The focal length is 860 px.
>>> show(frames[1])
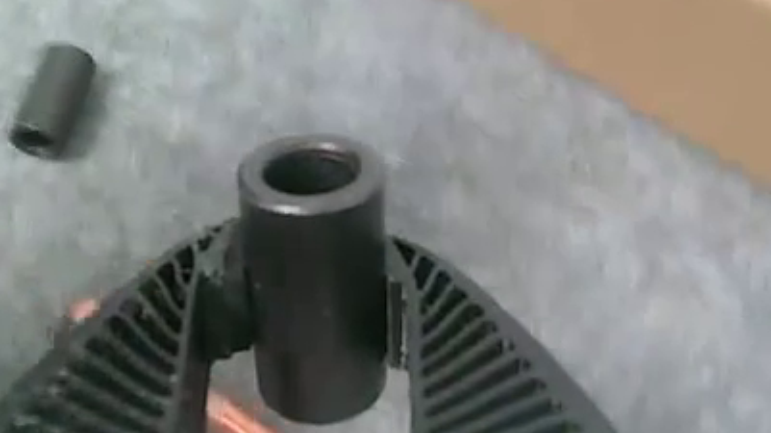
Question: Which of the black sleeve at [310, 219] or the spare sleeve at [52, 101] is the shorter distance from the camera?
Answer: the black sleeve

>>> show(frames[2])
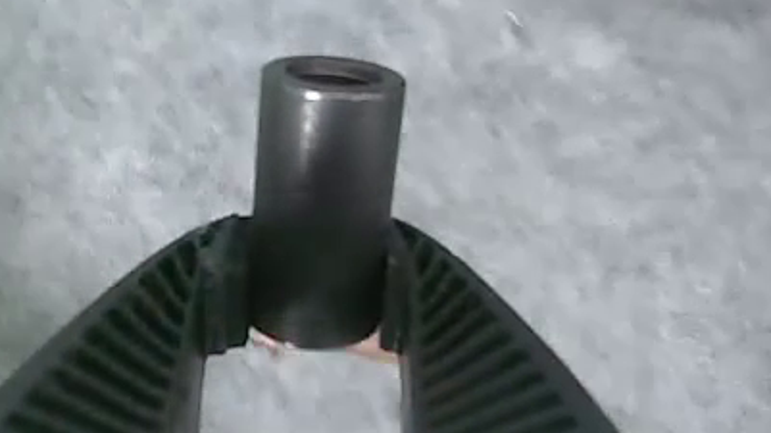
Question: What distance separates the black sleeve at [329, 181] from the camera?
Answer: 4.6 inches

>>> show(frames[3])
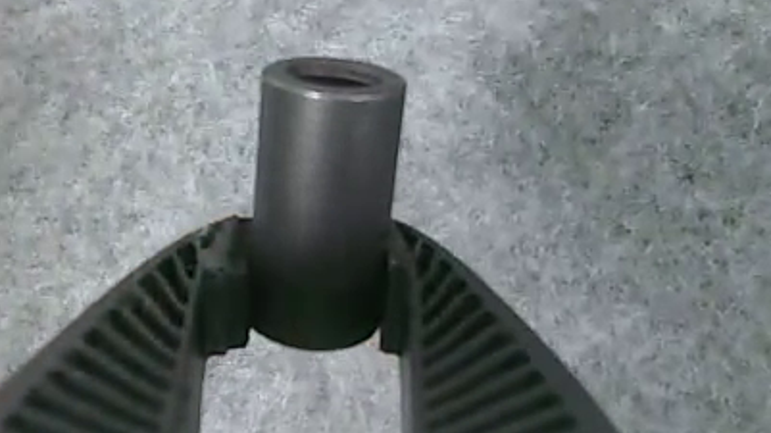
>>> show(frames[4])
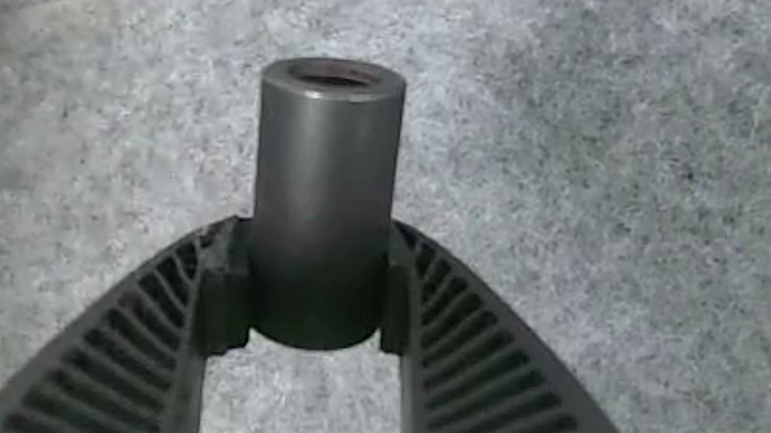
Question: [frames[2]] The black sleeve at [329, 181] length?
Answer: 1.7 inches

